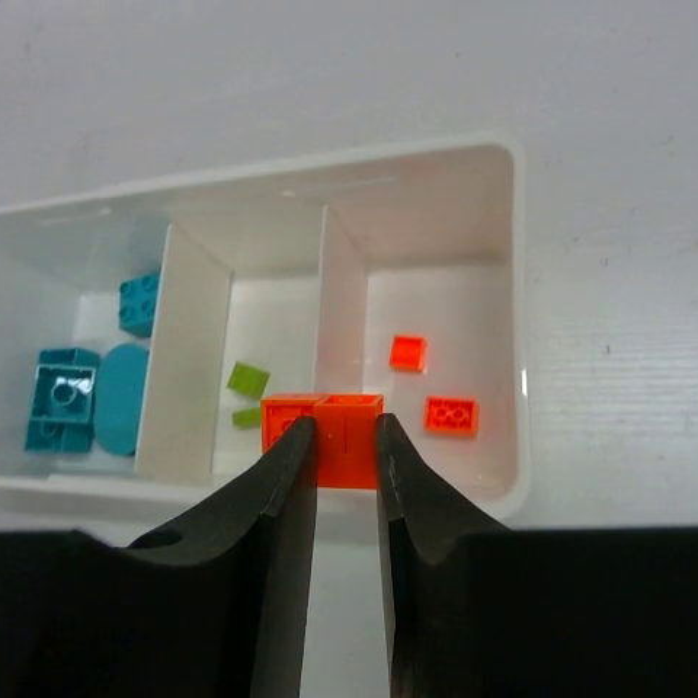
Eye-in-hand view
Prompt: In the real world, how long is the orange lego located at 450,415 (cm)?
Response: 2.5 cm

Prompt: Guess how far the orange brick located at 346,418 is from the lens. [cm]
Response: 14.5 cm

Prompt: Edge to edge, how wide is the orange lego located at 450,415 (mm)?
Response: 17 mm

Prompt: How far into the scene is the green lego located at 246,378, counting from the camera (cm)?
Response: 31.1 cm

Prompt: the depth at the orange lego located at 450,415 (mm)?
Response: 274 mm

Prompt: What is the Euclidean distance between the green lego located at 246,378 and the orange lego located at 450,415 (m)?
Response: 0.112 m

